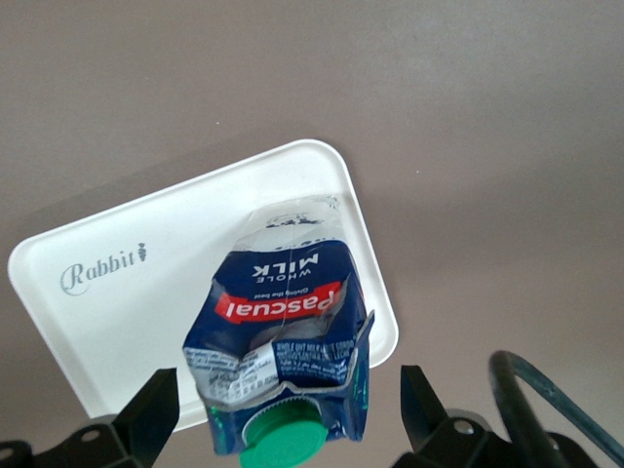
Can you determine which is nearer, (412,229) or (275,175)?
(275,175)

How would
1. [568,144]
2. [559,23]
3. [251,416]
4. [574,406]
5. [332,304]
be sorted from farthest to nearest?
[574,406]
[568,144]
[559,23]
[332,304]
[251,416]

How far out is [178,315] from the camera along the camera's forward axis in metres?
0.34

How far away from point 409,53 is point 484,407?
0.34 metres

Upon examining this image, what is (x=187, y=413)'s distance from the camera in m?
0.36

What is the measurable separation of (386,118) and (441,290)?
0.535 ft

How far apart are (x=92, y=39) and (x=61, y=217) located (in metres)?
0.15

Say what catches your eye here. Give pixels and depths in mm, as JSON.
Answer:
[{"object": "milk", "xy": [284, 362], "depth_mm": 134}]

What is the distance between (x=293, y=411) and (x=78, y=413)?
1.079ft

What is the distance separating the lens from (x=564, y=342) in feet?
1.21

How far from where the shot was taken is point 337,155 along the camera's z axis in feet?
1.02

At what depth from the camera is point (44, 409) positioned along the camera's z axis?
355mm

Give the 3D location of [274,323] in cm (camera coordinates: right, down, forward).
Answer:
(-1.6, 3.5, 14.9)

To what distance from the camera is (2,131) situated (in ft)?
0.99

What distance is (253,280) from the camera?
17.9 cm

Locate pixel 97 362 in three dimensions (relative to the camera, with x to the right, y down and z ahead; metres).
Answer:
(-0.199, 0.117, 0.344)

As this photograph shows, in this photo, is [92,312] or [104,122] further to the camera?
[92,312]

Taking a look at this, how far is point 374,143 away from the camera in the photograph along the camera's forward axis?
31.6 cm
